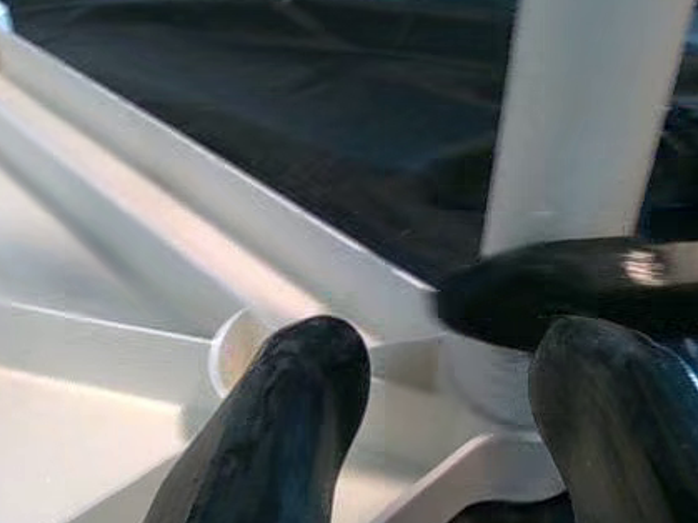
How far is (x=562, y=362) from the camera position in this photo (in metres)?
0.088

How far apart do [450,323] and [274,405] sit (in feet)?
0.338

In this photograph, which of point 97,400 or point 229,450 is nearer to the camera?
point 229,450

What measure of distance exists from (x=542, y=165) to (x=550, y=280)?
27mm

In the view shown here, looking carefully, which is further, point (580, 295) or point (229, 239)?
point (229, 239)

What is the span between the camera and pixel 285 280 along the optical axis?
0.251m

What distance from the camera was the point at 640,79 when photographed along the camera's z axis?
0.482 feet

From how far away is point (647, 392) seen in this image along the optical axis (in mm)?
68

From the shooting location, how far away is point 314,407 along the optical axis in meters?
0.076

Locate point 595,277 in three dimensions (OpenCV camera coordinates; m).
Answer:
(0.057, 0.004, 0.153)

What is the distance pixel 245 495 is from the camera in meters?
0.062

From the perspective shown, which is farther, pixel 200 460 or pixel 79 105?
pixel 79 105

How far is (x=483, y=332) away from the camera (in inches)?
6.49

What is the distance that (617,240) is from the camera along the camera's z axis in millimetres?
159

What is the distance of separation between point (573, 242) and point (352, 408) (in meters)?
0.089

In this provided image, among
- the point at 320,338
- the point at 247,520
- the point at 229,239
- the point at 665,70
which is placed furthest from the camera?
the point at 229,239

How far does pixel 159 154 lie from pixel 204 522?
27.1cm

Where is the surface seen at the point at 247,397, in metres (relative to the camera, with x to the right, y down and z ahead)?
(-0.011, 0.015, 0.074)

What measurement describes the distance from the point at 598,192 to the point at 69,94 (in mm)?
305

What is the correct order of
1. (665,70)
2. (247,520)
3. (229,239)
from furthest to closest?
(229,239), (665,70), (247,520)

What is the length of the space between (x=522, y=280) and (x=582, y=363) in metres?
0.079

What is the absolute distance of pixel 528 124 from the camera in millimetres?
159

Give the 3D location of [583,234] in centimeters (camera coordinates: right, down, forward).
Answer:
(5.7, -0.7, 16.1)
